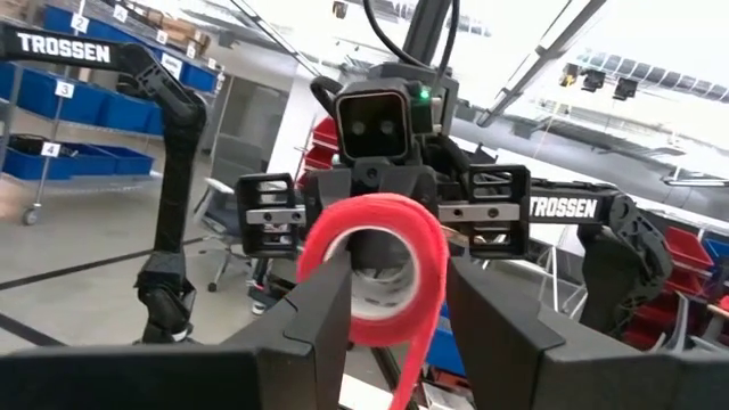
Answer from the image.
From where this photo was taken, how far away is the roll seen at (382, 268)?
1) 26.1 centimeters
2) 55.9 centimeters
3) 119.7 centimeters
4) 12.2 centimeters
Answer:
4) 12.2 centimeters
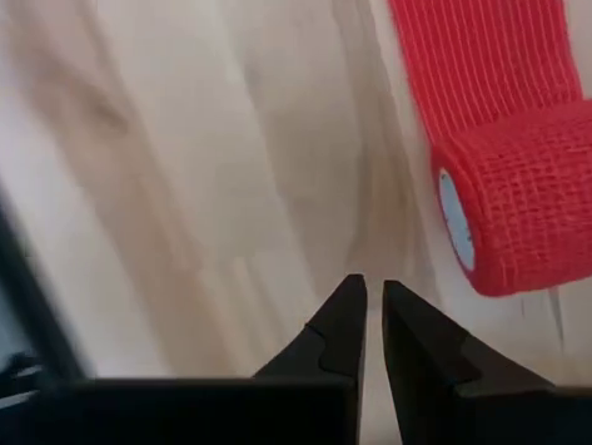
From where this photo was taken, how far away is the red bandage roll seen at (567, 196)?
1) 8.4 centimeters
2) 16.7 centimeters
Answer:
1) 8.4 centimeters
